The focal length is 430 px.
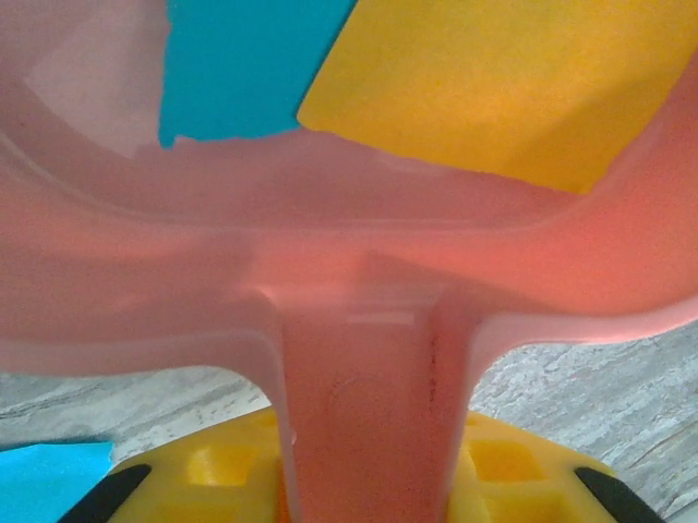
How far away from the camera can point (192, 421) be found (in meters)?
0.101

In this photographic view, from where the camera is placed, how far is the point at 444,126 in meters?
0.080

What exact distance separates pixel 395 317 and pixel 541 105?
5.1cm

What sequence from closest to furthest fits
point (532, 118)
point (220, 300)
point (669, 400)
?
1. point (220, 300)
2. point (532, 118)
3. point (669, 400)

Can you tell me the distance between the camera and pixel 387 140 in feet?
0.264

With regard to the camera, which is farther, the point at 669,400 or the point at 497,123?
the point at 669,400

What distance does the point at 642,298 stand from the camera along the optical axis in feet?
0.206

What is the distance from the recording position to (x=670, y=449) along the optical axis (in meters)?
0.168

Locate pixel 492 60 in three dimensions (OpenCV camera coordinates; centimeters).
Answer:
(2.5, -3.6, 7.6)

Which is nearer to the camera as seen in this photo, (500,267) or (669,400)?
(500,267)

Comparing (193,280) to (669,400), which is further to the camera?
(669,400)

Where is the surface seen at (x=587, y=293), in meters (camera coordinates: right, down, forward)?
(0.036, 0.005, 0.066)

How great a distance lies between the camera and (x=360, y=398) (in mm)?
62

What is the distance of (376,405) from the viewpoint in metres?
0.062

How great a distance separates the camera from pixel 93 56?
68 mm

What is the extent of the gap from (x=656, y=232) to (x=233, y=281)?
7.0 cm

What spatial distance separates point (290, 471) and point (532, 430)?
0.105 meters

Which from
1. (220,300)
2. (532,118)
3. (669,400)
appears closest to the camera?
(220,300)

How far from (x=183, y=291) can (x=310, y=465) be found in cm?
3.2

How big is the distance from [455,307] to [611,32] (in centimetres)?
5.9

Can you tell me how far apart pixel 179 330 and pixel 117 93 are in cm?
4.5

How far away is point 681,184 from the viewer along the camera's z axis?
0.072m

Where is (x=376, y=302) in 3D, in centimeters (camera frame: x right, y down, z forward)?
(0.3, 0.6, 6.2)
